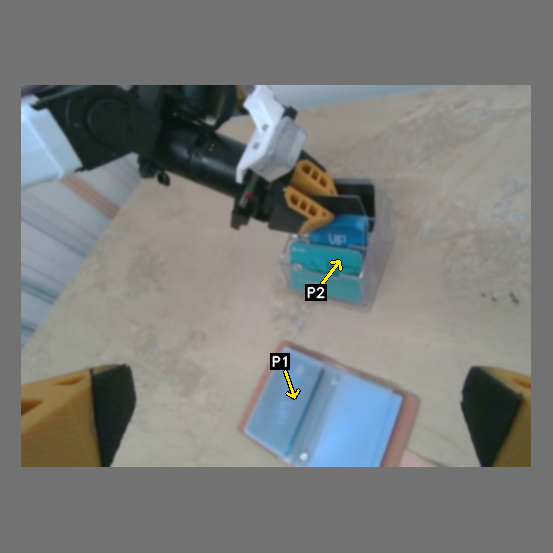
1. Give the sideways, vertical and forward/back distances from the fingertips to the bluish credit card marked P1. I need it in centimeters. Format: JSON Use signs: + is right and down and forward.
{"right_cm": -0.2, "down_cm": 20.6, "forward_cm": 17.3}
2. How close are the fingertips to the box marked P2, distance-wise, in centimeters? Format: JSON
{"result_cm": 26.9}
